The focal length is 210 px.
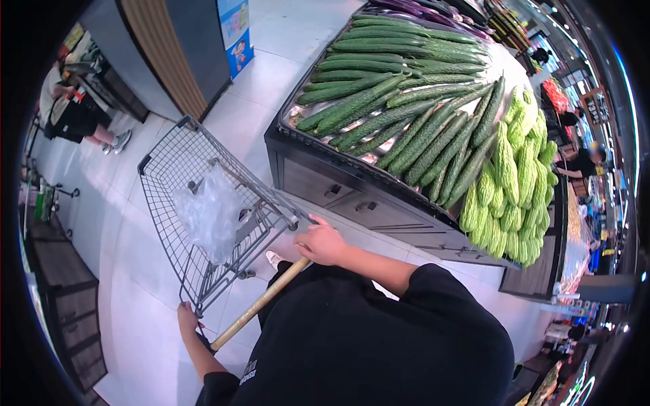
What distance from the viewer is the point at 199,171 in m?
0.903

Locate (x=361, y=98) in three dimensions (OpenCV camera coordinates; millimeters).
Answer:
(69, -296, 517)

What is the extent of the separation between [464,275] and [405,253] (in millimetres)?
976

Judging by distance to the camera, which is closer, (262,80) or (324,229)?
(324,229)

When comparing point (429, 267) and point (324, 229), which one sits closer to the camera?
point (429, 267)

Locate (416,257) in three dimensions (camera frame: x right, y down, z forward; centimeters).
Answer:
(74.3, 47.6, 179.2)

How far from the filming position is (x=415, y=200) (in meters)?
0.723

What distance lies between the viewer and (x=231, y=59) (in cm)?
123.8

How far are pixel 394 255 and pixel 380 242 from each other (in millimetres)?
259

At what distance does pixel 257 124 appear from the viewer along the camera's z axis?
1626mm

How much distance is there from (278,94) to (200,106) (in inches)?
30.12

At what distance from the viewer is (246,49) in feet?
4.250

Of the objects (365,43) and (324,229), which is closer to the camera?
(324,229)

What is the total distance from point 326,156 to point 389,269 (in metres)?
0.410

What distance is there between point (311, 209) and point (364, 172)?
814mm

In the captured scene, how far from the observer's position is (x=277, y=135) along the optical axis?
2.075 ft

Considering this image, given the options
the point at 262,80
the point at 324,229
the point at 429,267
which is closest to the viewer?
the point at 429,267

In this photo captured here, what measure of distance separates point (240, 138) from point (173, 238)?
1.162m

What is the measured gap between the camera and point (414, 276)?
1.228 ft

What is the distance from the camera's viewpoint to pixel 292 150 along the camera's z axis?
698 mm

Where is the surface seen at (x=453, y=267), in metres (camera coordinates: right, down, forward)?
(1.250, 0.652, 1.900)

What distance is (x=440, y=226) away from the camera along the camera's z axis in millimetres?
820

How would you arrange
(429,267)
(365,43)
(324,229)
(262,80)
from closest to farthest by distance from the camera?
(429,267) → (324,229) → (365,43) → (262,80)
